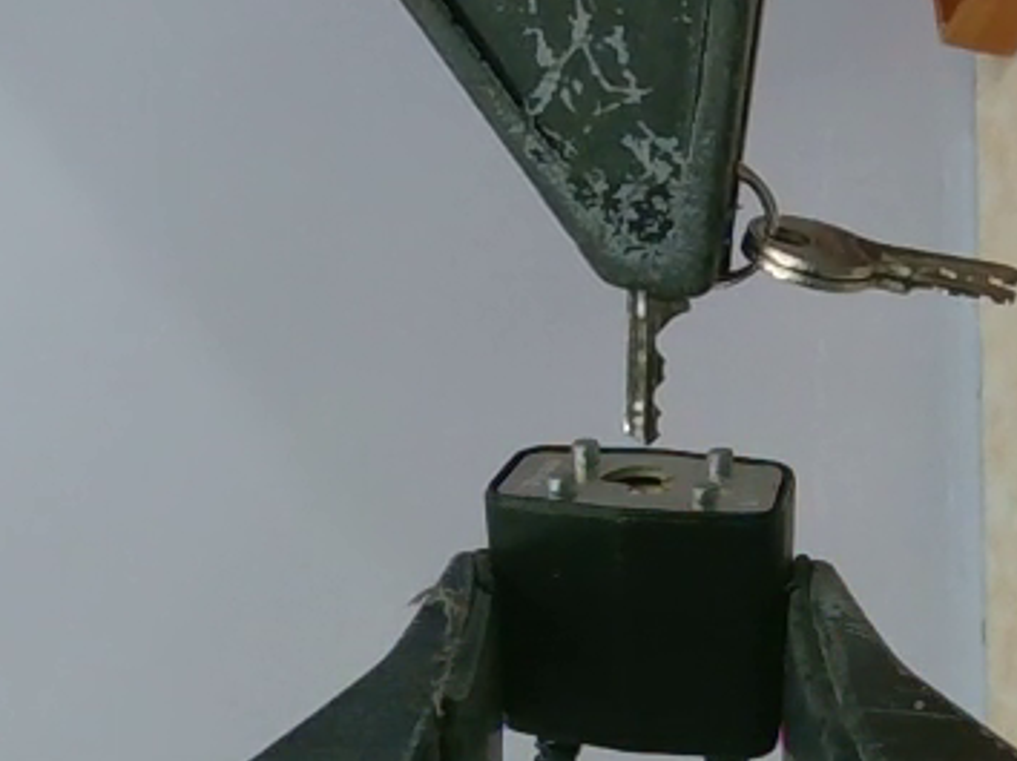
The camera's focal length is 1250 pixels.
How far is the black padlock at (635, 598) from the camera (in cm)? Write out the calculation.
True size ≈ 3.4 cm
Endpoints: (629, 752), (642, 448)
Size in the image = √((642 − 629)² + (752 − 448)²) = 304 px
Depth = focal length × true size / size in the image = 1250 × 3.4 / 304 = 14.0 cm
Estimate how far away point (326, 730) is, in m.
0.093
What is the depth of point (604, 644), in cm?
13.5
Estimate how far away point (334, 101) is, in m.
0.701
